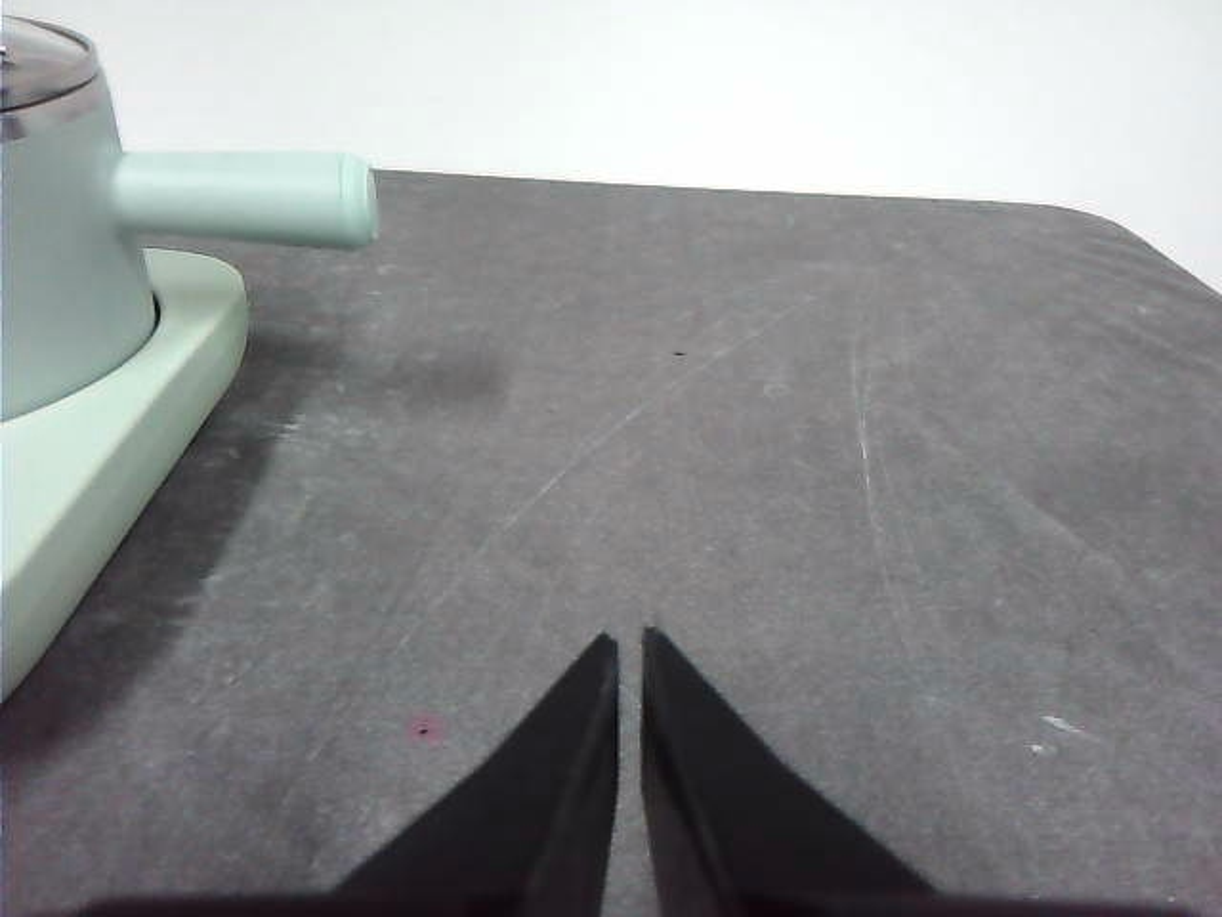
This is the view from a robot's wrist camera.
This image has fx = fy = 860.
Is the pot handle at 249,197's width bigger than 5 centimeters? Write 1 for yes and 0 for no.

0

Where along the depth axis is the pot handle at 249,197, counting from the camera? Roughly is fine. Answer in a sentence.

The depth at the pot handle at 249,197 is 28 centimeters.

